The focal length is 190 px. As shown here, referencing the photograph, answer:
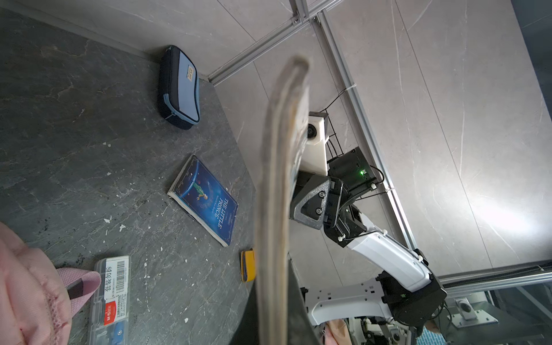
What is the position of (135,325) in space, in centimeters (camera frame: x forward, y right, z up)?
(29.7, -21.6, -23.2)

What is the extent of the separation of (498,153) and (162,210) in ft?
3.120

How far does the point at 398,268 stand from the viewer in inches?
14.92

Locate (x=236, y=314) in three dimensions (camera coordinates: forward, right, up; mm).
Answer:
(480, -98, -350)

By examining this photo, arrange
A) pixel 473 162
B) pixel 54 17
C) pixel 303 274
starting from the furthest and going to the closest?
1. pixel 303 274
2. pixel 473 162
3. pixel 54 17

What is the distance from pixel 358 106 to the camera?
672 mm

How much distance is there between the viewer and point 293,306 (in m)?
0.068

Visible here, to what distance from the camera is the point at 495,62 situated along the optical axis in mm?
564

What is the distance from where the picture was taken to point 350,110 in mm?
696

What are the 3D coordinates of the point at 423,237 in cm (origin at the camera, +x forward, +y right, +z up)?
(69.4, 53.3, -24.7)

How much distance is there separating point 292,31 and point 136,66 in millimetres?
522

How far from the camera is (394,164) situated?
2.245 ft

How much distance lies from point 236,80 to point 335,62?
1.308ft

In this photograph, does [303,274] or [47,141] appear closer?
[47,141]

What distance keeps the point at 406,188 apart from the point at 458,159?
16.9 cm

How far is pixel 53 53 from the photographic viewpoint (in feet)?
1.057

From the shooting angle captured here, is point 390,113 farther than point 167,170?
Yes

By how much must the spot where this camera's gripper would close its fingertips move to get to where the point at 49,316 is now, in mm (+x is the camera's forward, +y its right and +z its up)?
(96, -221, -89)

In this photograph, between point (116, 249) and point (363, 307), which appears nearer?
point (116, 249)

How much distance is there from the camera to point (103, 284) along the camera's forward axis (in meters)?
0.267

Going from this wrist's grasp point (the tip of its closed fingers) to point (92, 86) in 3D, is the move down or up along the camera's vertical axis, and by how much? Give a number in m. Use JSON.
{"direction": "up", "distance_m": 0.187}

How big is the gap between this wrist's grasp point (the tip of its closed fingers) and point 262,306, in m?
0.027

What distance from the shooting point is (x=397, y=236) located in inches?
28.21

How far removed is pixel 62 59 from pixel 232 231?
0.481 metres

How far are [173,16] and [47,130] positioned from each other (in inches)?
14.09

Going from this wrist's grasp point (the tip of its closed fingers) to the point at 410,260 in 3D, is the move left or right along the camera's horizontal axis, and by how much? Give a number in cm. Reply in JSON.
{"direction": "right", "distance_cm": 26.3}

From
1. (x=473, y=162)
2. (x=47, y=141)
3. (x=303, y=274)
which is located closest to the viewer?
(x=47, y=141)
